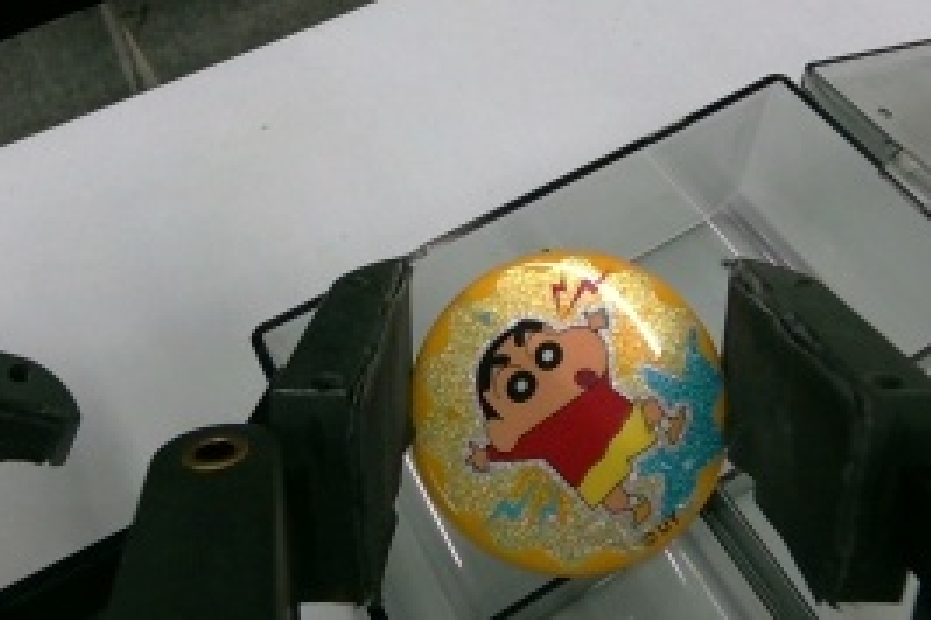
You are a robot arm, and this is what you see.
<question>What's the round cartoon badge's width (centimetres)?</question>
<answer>approx. 3.6 centimetres</answer>
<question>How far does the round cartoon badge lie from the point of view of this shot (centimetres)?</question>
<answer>approx. 8.5 centimetres</answer>
